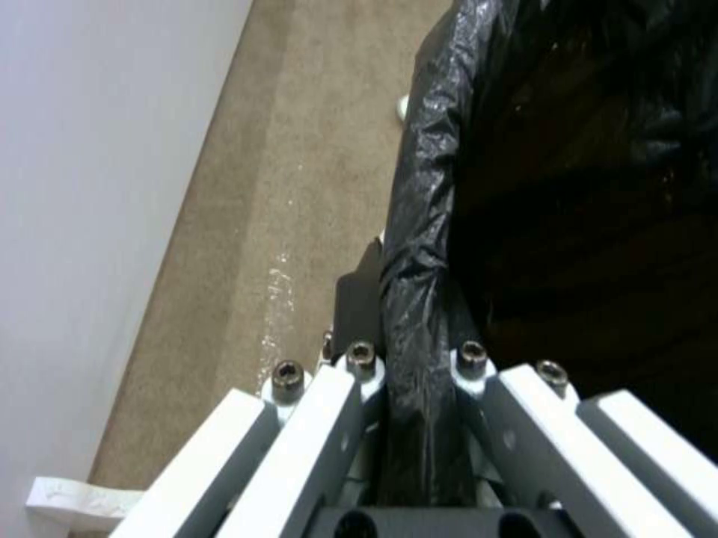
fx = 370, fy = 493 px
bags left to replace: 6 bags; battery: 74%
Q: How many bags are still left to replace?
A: There are 6 bags left to replace.
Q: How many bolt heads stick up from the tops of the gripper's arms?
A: Four
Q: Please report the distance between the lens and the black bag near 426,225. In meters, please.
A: 0.107 m
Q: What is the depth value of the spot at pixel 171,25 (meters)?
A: 0.684 m
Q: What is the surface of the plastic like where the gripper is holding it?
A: Wrinkled and shiny
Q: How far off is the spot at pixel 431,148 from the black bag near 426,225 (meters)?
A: 0.022 m
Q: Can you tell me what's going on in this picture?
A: A gripper with white and grey arms is holding the edge of a black plastic bag above a brownish floor next to a pale wall.
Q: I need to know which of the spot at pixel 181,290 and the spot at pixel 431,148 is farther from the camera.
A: the spot at pixel 181,290
